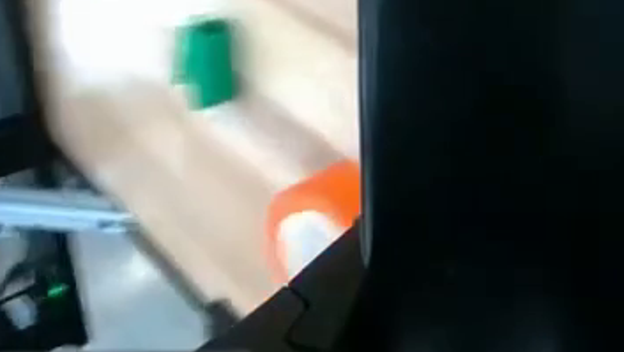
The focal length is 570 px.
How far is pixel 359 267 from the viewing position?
3.19 inches

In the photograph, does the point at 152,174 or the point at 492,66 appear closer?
the point at 492,66

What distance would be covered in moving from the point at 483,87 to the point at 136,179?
1.181ft

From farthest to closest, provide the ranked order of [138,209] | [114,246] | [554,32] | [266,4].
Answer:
[114,246]
[138,209]
[266,4]
[554,32]

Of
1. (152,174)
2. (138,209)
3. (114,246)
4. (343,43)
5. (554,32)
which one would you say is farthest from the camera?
(114,246)

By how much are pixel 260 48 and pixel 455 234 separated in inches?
7.20

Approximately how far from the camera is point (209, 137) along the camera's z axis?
0.30m

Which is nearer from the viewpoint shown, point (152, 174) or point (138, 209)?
point (152, 174)

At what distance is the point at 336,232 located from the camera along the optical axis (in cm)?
20.1

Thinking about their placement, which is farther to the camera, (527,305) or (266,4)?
(266,4)

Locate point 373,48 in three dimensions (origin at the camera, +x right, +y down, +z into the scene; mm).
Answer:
(7, -14, 60)

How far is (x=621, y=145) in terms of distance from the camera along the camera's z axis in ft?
0.18

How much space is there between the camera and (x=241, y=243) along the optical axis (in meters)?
0.32

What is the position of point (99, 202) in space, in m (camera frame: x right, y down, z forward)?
(-0.151, 0.018, 0.449)

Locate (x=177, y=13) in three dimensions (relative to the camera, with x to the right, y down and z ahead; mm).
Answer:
(-60, -75, 271)

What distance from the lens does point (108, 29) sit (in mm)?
334

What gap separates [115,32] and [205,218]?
0.11 meters

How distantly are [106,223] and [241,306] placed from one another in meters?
0.15

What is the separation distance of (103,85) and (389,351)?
34.0 cm

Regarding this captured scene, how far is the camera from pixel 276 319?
0.223 feet

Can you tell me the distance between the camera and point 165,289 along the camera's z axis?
43.5cm

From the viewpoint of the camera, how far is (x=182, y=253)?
0.39 meters

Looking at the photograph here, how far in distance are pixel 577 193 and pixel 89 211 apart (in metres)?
0.42
